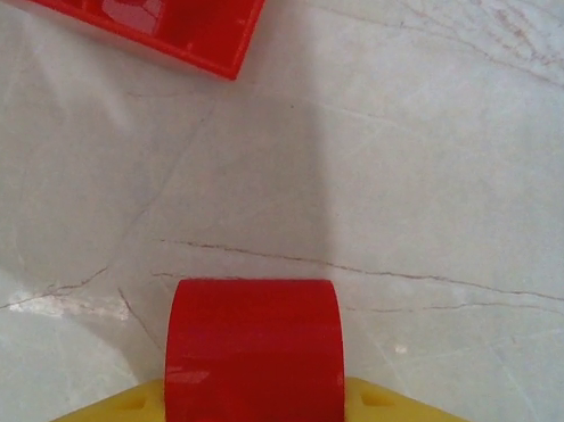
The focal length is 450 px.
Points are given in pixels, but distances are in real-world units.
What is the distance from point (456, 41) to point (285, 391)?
0.234ft

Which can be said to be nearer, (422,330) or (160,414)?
(160,414)

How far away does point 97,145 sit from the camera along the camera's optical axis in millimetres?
87

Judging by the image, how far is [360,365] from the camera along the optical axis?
9.6cm

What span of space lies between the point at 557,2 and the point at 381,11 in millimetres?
32

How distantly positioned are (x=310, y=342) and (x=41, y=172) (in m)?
0.06

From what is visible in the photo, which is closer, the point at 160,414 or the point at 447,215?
the point at 160,414

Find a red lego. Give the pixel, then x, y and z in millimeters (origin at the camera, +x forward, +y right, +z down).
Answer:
(255, 394), at (73, -4, 31)

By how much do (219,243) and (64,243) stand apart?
0.03 m

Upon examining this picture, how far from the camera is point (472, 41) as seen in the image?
3.47 inches

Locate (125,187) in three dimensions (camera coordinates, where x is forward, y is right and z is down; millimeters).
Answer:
(89, -32, -5)

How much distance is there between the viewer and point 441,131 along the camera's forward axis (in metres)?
0.09

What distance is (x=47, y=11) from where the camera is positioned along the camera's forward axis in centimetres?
8.4

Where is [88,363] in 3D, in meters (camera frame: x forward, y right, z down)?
(0.093, -0.043, 0.034)

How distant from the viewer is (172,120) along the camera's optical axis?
0.287 ft

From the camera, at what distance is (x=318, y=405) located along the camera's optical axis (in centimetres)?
7.4

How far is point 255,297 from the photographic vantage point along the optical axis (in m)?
0.08
